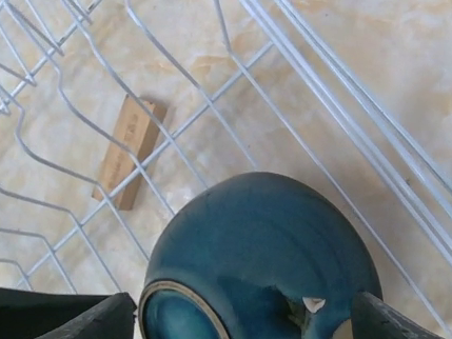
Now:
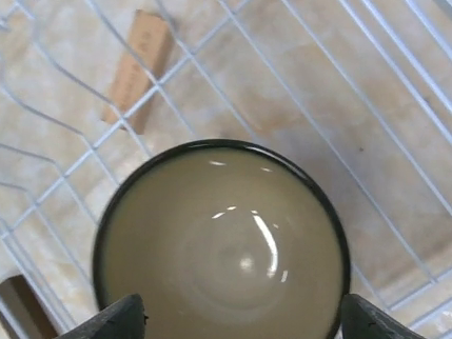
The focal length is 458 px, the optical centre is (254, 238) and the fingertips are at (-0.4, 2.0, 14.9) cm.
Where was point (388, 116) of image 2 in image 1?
[364, 200]
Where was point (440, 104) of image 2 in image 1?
[421, 187]
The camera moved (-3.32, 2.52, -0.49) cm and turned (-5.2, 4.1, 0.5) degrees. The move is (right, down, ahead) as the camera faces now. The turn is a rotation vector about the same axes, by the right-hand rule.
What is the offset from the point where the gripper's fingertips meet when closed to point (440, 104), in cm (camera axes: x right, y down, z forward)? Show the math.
Match in image 1: (421, 187)
Lens distortion: small
Without the rotation = (421, 187) rotated by (5.2, -4.1, -0.5) degrees = (386, 145)
Parallax in x = 386 - 440 = -54 px
Pixels from centre = 386 - 254 = 132 px
Depth = (focal length · move right - pixels from centre · move ahead) / parallax = (458 · (-3.32) - 132 · (-0.49)) / (-54) = (-1520.56 - (-64.68)) / (-54) = -1455.88 / (-54) = 27.0 cm
Right of the camera ≈ 11.1 cm
Down from the camera ≈ -8.0 cm
From the fingertips = (right, down, depth) - fingertips = (11.1, -8.0, 27.0) - (-0.4, 2.0, 14.9) = (11.5, -10.0, 12.1) cm
Between the fingers? no
